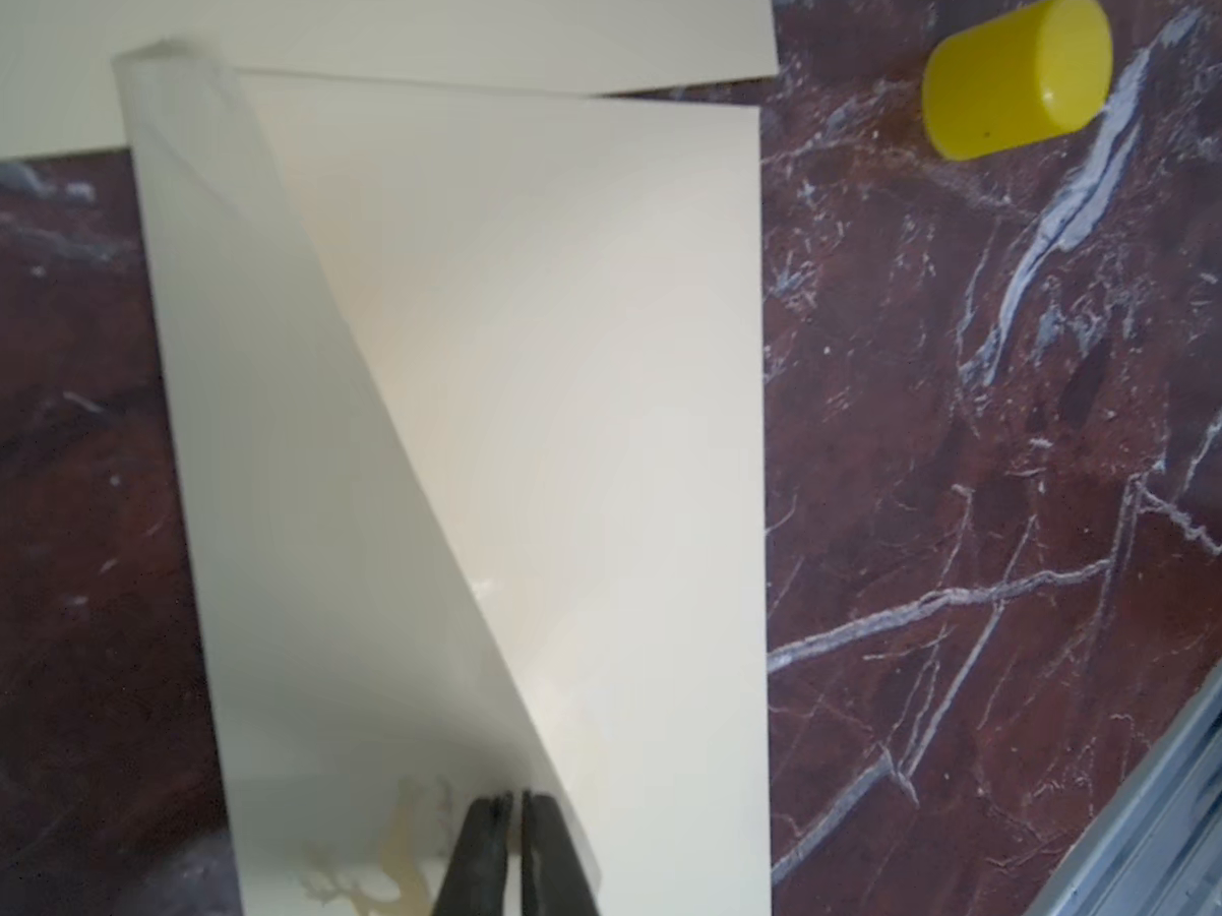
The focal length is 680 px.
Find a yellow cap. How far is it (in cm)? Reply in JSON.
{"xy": [1017, 77], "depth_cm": 13.8}
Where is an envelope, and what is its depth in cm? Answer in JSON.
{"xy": [462, 298], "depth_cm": 11.4}
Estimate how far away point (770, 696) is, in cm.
15.5
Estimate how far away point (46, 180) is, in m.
0.090
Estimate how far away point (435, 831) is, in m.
0.107
